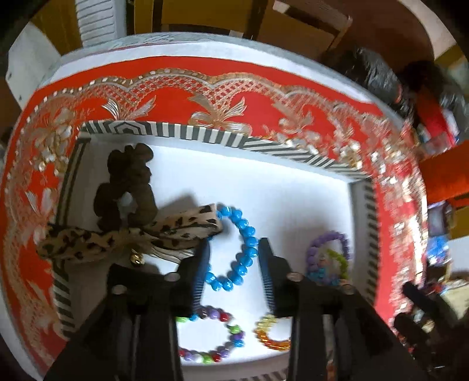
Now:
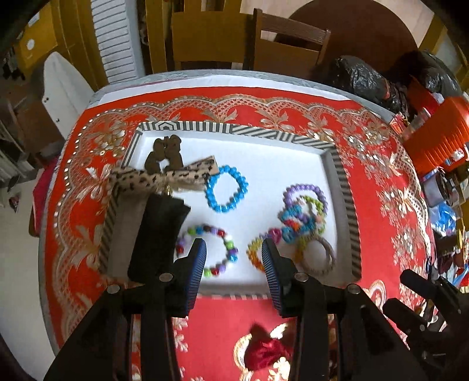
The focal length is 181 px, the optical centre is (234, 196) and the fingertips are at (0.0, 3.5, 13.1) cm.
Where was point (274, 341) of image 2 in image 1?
out of view
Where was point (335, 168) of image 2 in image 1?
[365, 208]
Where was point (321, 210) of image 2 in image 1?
[345, 269]
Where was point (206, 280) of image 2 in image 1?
[206, 364]
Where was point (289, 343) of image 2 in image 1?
out of view
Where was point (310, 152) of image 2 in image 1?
[339, 179]
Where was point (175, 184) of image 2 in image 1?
[147, 246]
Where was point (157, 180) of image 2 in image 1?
[116, 241]
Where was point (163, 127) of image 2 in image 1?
[123, 130]
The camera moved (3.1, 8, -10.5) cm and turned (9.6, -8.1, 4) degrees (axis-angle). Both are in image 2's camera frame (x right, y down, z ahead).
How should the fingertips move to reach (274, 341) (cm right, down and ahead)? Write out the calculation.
In image 1: out of view, so can't triangulate
Depth ≈ 15.0 cm
Right of the camera ≈ 4.5 cm
Down from the camera ≈ 16.2 cm
Offset = (right, down, depth) - fingertips = (4.5, 16.2, 15.0) - (0.0, 3.5, 13.1) = (4.5, 12.7, 1.9) cm
Between the fingers? no
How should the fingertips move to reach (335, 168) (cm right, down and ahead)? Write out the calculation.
In image 1: (365, 208)
Lens distortion: too large to triangulate
Depth ≈ 26.8 cm
Right of the camera ≈ 16.9 cm
Down from the camera ≈ -4.7 cm
Offset = (right, down, depth) - fingertips = (16.9, -4.7, 26.8) - (0.0, 3.5, 13.1) = (16.9, -8.2, 13.7) cm
Between the fingers? no
